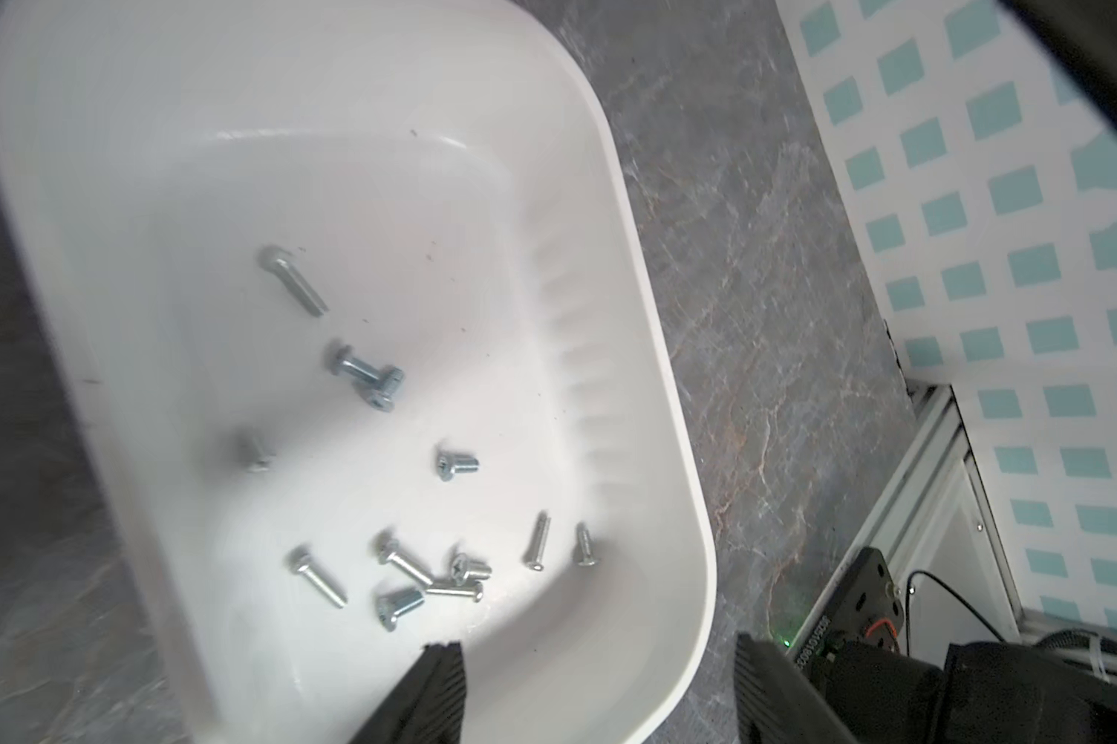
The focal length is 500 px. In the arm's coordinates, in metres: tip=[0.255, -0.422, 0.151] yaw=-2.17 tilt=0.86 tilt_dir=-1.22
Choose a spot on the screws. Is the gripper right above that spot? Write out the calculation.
Screws: pixel (403, 563)
Going straight down, the gripper lands at: (421, 587)
Gap right in the image ~ -0.008 m
Gap up in the image ~ 0.009 m
Image right, in the arm's axes = (cos(yaw), sin(yaw)) = (cos(-2.17), sin(-2.17)) = (-0.564, -0.826)
Image up, in the arm's axes = (-sin(yaw), cos(yaw)) = (0.826, -0.564)
Move = gap right * image right + gap up * image up = -0.008 * (-0.564, -0.826) + 0.009 * (0.826, -0.564) = (0.012, 0.002) m
Goal = tip + move = (0.255, -0.422) + (0.012, 0.002) = (0.267, -0.420) m
Distance to move = sqrt(0.012**2 + 0.002**2) = 0.012 m
Lined up (within 0.02 m)? 0.012 < 0.02, so yes
